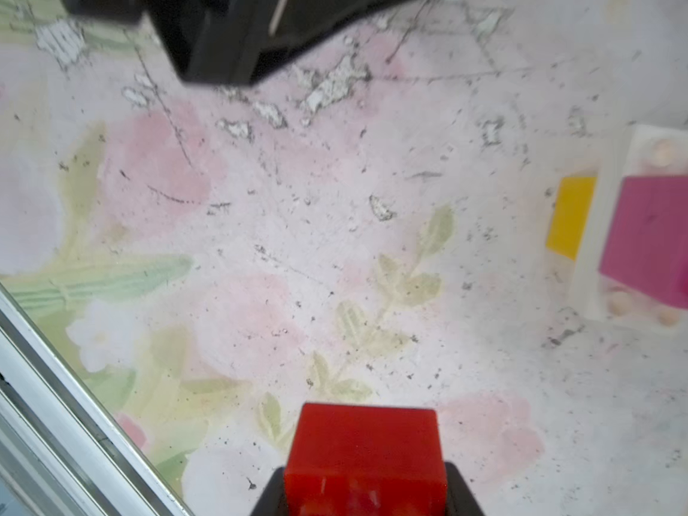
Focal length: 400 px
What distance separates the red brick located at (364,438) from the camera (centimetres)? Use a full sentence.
Seen from the camera, the red brick located at (364,438) lies at a depth of 8.5 cm.
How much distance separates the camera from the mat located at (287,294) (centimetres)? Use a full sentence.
The distance from the camera to the mat located at (287,294) is 22.0 cm.
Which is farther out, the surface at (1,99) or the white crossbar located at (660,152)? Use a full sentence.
Measured from the camera, the farther of the surface at (1,99) and the white crossbar located at (660,152) is the surface at (1,99).
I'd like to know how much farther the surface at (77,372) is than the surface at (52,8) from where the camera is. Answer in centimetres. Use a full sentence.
Depth-wise, the surface at (77,372) exceeds the surface at (52,8) by 3.4 cm.
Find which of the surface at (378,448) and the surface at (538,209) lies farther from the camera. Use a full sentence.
Of the surface at (378,448) and the surface at (538,209), the one farther from the camera is the surface at (538,209).
